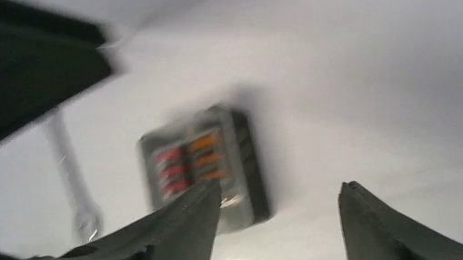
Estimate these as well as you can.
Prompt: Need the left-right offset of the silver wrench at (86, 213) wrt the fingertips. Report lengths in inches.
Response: left by 8

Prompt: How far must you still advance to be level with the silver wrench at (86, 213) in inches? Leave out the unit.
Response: 4

